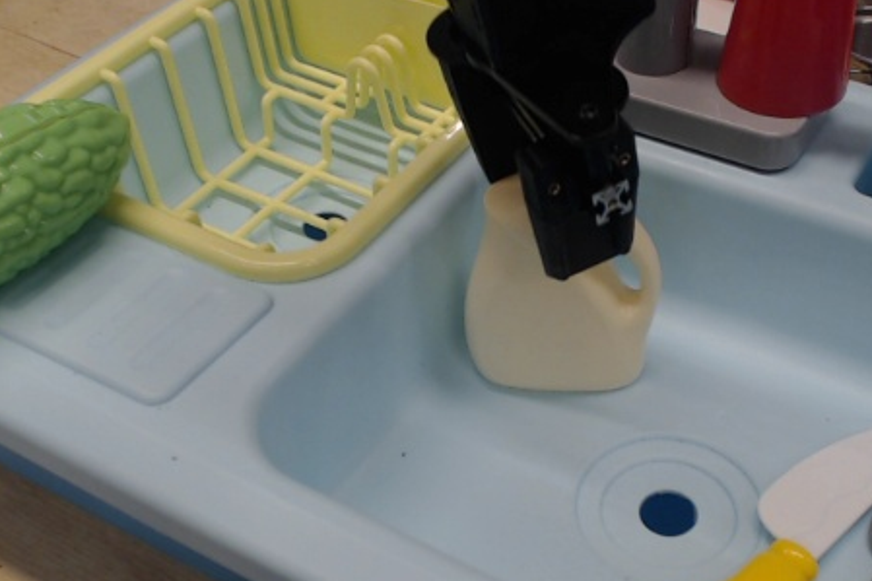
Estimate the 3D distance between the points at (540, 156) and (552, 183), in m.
0.007
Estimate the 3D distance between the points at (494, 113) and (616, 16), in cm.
6.4
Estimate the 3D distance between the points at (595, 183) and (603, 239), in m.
0.043
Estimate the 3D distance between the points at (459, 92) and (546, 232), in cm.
6.0
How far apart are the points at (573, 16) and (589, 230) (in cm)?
5.9
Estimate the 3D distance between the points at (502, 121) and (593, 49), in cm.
6.6
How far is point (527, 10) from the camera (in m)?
0.288
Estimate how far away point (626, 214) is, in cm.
32.0
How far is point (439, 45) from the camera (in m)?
0.337
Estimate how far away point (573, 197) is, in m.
0.303
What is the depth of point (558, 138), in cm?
29.3
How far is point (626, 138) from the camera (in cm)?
29.7
